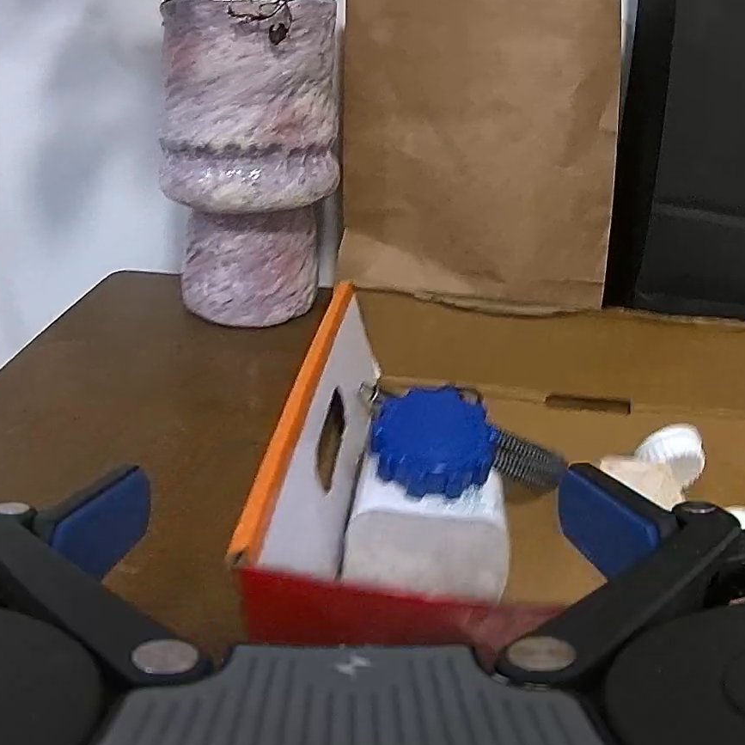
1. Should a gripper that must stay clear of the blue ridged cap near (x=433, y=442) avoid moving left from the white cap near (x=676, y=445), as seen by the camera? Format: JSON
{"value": "yes"}
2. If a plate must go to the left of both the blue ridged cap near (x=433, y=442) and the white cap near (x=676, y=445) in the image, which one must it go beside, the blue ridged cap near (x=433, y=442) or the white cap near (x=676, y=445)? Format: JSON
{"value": "the blue ridged cap"}
